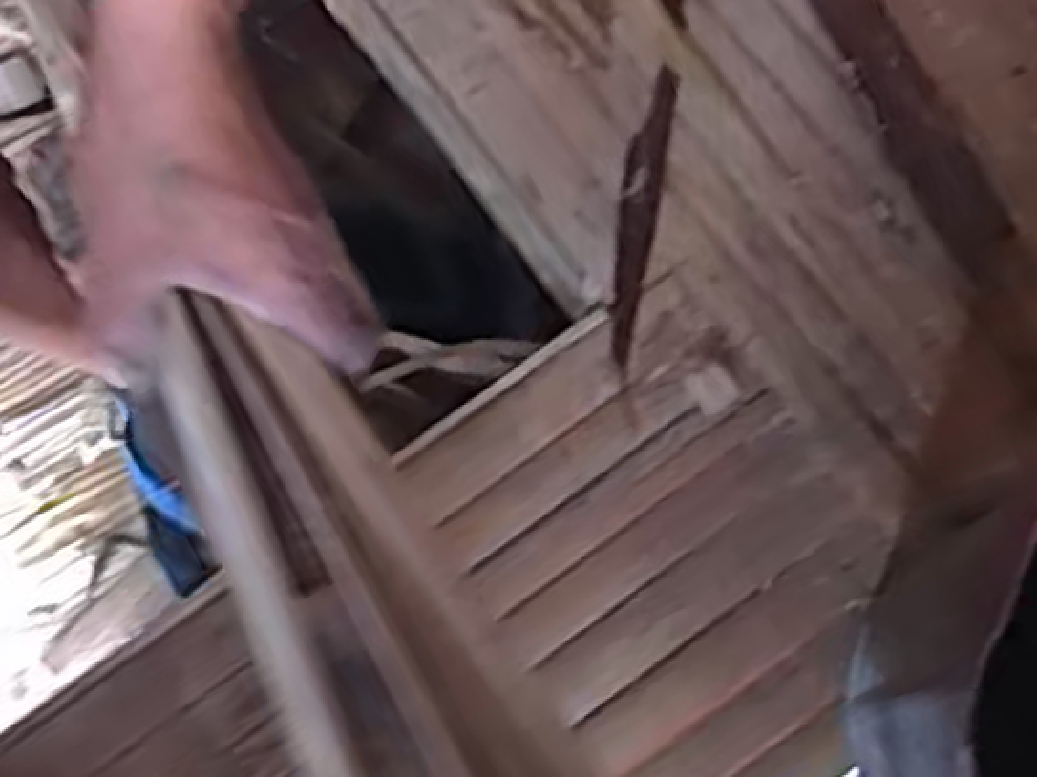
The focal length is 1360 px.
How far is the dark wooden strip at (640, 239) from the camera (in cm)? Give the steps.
Edge pixels: (664, 64), (615, 368)
Physical size ≈ 13.4 cm
Apparent size = √((664 − 615)² + (368 − 64)²) = 308 px
Distance from the camera = focal length × physical size ÷ apparent size = 1360 × 13.4 ÷ 308 = 59.2 cm
